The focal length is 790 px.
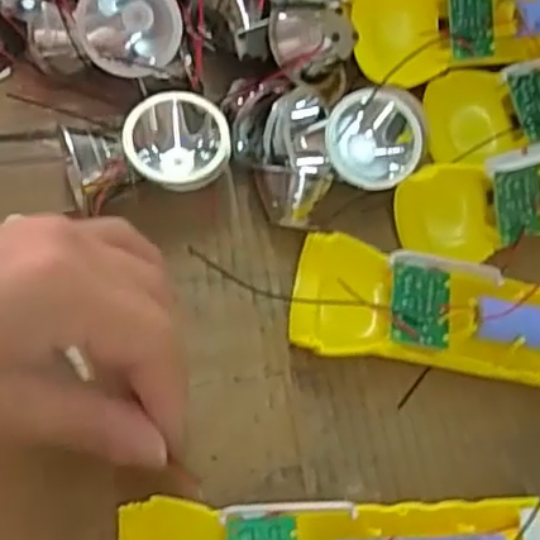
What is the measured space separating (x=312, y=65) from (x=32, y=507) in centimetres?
21.1

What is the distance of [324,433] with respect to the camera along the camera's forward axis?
329 mm

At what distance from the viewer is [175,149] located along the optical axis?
1.147 feet

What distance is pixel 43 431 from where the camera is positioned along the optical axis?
0.243 metres

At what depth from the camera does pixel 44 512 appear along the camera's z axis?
30.5 centimetres

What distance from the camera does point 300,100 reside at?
33.7 cm

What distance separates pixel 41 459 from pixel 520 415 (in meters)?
0.194

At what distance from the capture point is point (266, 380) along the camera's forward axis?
0.335 meters

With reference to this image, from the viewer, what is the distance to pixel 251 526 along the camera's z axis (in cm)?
29.0

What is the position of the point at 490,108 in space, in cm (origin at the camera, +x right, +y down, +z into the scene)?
(10.7, -7.9, 37.4)

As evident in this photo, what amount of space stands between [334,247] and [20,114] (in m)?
0.154

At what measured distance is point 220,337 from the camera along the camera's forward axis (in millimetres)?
340

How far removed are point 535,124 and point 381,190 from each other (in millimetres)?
83

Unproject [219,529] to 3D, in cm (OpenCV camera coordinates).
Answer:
(-1.8, 9.1, 29.0)

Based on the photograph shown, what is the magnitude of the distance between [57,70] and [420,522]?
9.70 inches

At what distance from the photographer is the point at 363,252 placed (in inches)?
13.12

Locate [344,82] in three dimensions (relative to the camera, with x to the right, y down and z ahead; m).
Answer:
(0.034, -0.086, 0.351)

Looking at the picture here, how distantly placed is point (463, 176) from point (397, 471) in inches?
4.92
